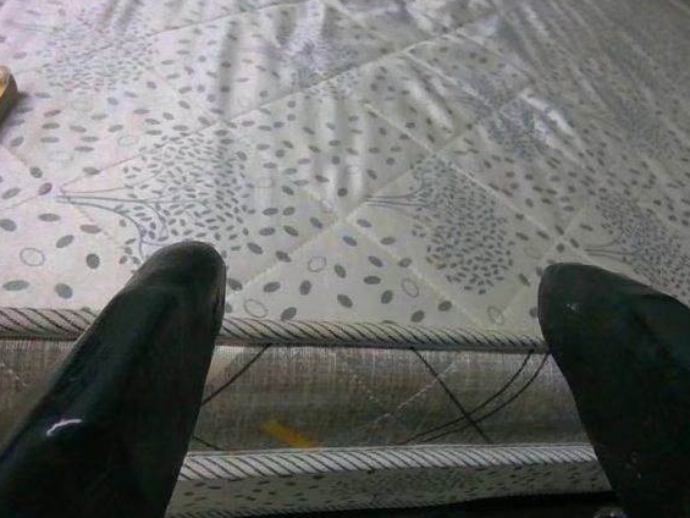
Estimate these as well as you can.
For this image, determine the depth of the point at (x=307, y=192). [m] Its depth is about 0.280 metres.
Distance of the point at (x=426, y=391) from the lens, in m? The depth is 0.239 metres.
the camera and the point at (x=575, y=5) less than 1.2 metres apart? Answer yes or no. Yes
